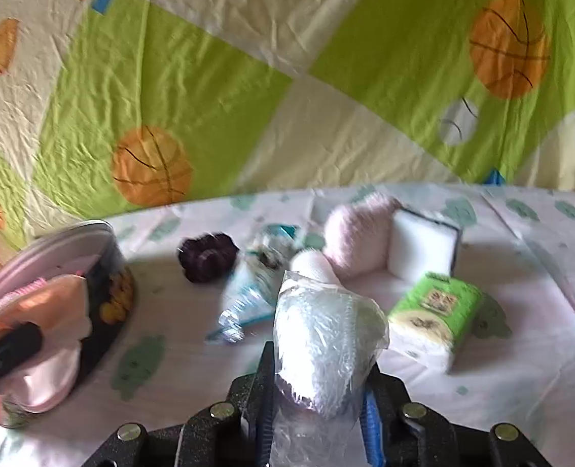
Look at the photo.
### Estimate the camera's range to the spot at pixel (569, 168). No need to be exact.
33cm

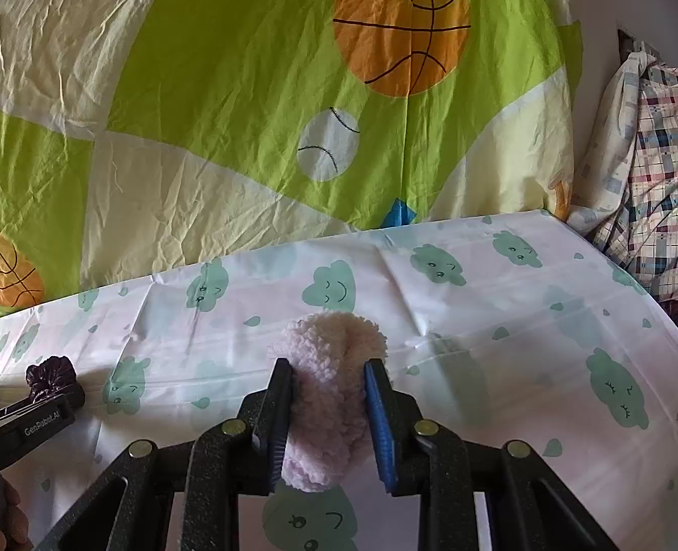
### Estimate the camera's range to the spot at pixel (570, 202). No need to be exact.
32cm

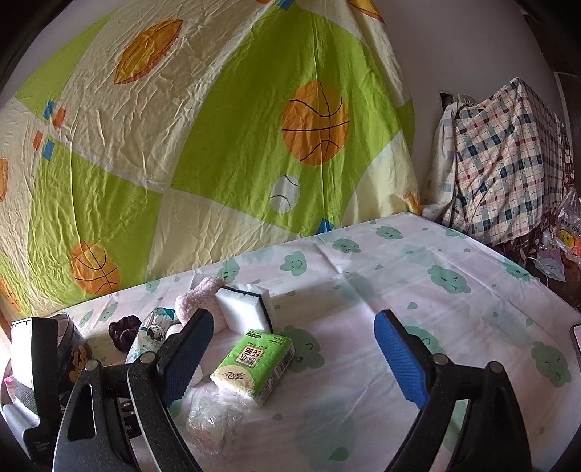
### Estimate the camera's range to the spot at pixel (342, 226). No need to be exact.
46cm

